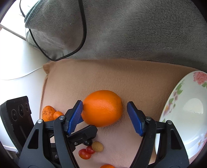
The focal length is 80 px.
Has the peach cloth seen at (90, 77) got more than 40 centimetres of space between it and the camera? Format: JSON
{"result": false}
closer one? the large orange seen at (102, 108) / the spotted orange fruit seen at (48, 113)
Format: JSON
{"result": "large orange"}
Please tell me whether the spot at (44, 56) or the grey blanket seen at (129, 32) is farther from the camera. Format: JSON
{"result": "spot at (44, 56)"}
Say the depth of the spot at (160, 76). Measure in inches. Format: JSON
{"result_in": 4.7}
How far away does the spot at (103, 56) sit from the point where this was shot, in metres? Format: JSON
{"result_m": 0.154}
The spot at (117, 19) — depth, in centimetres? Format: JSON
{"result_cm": 6.4}
